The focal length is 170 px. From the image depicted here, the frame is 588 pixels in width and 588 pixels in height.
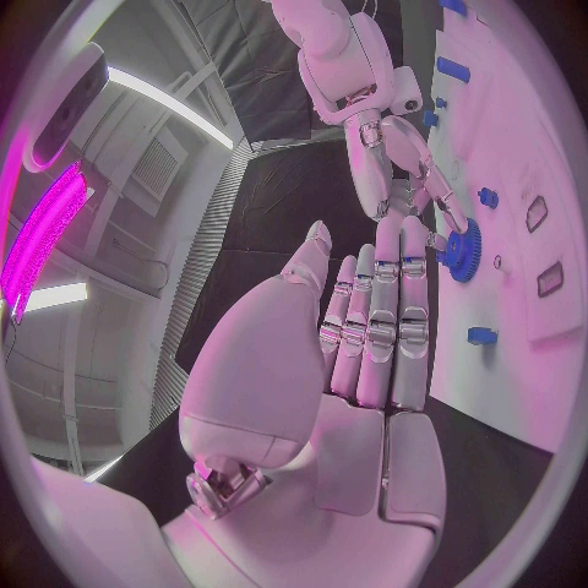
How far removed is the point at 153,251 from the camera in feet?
5.120

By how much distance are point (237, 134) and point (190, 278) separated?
1637mm

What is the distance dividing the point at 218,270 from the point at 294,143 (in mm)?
1008

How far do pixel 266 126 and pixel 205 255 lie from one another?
1.009 m

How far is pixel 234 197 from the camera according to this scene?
1.321m

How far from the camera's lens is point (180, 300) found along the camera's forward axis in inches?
50.95

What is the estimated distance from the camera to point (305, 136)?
3.533 feet

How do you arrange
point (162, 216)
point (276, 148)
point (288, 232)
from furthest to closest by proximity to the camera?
1. point (162, 216)
2. point (276, 148)
3. point (288, 232)

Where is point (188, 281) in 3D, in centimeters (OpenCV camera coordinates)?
(-98.8, -10.8, 131.6)

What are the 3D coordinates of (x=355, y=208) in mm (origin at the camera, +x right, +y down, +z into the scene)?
(305, -366, 796)

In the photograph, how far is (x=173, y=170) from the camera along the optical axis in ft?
5.111

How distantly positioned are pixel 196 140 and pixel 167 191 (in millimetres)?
746

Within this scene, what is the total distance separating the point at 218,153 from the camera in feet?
5.737

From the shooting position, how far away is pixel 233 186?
4.541 ft

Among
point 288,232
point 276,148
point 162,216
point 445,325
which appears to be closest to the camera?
point 445,325

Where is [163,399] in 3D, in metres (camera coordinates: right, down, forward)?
(-1.210, 0.754, 1.105)

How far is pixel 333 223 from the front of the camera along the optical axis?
0.837 metres

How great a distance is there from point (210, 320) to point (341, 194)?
1042 millimetres

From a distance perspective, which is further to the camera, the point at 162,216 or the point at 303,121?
the point at 162,216

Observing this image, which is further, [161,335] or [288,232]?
[161,335]

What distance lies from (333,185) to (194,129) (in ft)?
7.395

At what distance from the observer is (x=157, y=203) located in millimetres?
1507

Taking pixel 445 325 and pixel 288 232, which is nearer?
pixel 445 325
